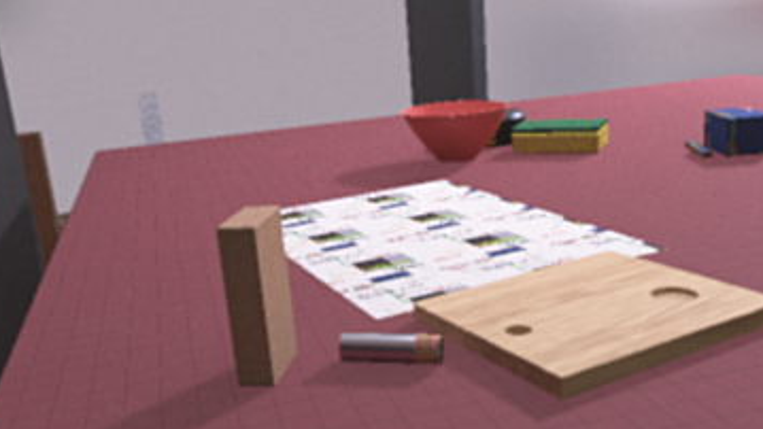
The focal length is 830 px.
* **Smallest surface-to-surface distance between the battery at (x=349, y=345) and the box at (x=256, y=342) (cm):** 2.5 cm
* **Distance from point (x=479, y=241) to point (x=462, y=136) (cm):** 28.2 cm
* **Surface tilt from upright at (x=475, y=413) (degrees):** 90 degrees
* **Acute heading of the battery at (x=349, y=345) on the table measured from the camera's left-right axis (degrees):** 14 degrees
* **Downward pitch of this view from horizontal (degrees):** 14 degrees
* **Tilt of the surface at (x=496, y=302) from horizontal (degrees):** 0 degrees
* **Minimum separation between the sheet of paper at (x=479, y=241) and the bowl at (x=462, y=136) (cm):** 7.1 cm
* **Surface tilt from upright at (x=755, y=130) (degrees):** 0 degrees
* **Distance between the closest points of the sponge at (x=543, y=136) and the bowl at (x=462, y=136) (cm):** 1.6 cm
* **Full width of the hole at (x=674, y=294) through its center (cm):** 2.4 cm
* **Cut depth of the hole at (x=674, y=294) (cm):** 0.4 cm
